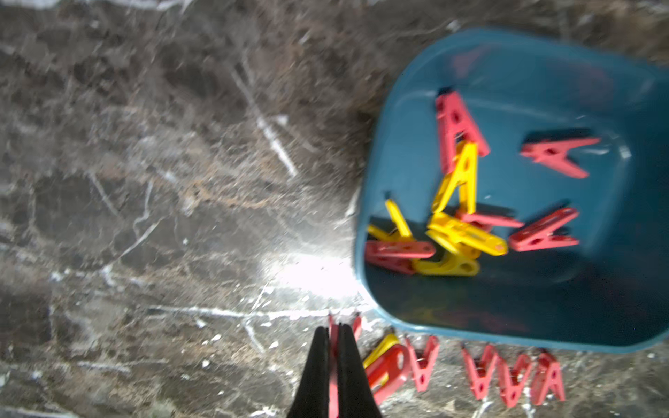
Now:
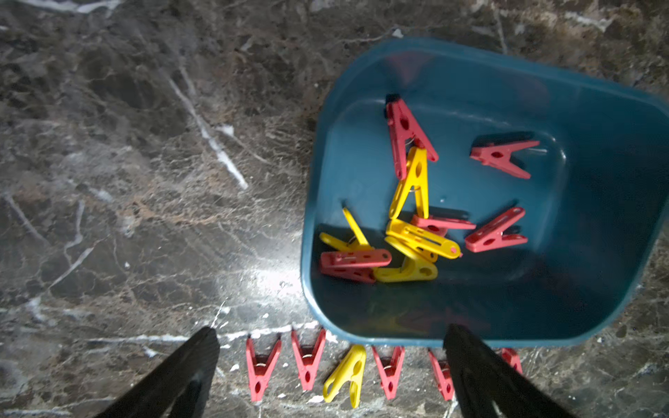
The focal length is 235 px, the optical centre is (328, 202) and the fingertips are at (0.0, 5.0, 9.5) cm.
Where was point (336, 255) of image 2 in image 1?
[379, 245]
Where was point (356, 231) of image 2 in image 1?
[398, 222]
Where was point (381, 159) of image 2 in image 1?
[428, 152]
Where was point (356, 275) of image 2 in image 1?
[396, 266]
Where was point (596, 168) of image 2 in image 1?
[663, 169]
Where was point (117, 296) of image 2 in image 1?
[175, 269]
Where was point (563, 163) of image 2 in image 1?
[623, 163]
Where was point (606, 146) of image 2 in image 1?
out of view
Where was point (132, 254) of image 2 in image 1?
[190, 232]
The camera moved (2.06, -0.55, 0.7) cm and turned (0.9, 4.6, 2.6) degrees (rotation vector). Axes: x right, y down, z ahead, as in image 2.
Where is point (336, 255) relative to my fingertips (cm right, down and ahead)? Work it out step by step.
Match in image 1: (379, 245)
Lens distortion: small
With the camera's turn undone = (379, 245) rotated by (-0.9, -4.6, -2.6) degrees = (362, 246)
Shift in x = 362 - 336 = 26 px
Pixels from centre = 362 - 328 = 34 px
Depth = (focal length × move right - pixels from centre × move ahead) / shift = (235 × 2.06 - 34 × 0.7) / 26 = (484.1 - 23.8) / 26 = 460.3 / 26 = 17.7 cm
Right of the camera ≈ 0.6 cm
Down from the camera ≈ 3.7 cm
From the fingertips = (right, down, depth) - fingertips = (0.6, 3.7, 17.7) - (0.0, 5.0, 9.5) = (0.6, -1.3, 8.2) cm
Is that point where the fingertips would close? no
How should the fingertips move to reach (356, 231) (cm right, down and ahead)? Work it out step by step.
Match in image 1: (398, 222)
Lens distortion: small
With the camera's turn undone = (398, 222) rotated by (-0.9, -4.6, -2.6) degrees = (379, 223)
Shift in x = 379 - 356 = 23 px
Pixels from centre = 379 - 328 = 51 px
Depth = (focal length × move right - pixels from centre × move ahead) / shift = (235 × 2.06 - 51 × 0.7) / 23 = (484.1 - 35.7) / 23 = 448.4 / 23 = 19.5 cm
Right of the camera ≈ 2.3 cm
Down from the camera ≈ 2.2 cm
From the fingertips = (right, down, depth) - fingertips = (2.3, 2.2, 19.5) - (0.0, 5.0, 9.5) = (2.3, -2.8, 10.0) cm
Is that point where the fingertips would close? no
